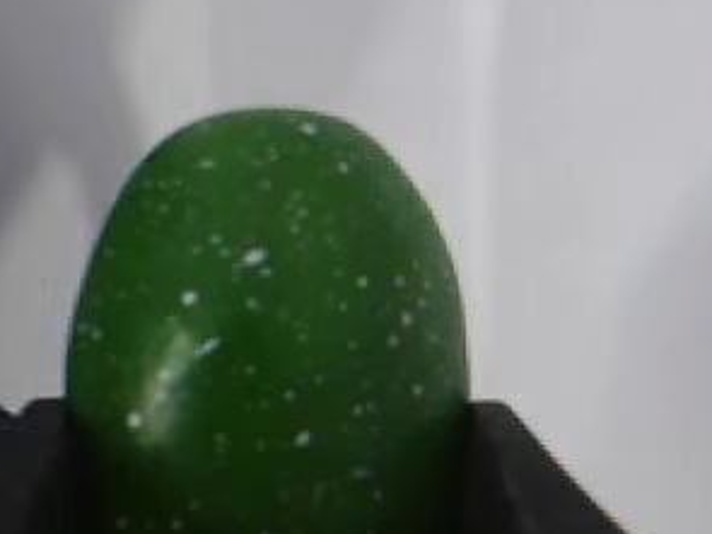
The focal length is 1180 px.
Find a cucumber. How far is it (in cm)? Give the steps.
Position in the image: (266, 361)
Edges: (102, 487), (450, 480)
Size in pixels = sqrt((450 - 102)^2 + (487 - 480)^2) = 348 px
Actual size: about 3.2 cm
Distance from the camera = focal length * actual size / size in pixels = 1180 * 3.2 / 348 = 10.9 cm
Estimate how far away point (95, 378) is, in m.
0.109
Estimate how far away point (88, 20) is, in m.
0.234
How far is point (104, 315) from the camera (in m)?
0.110
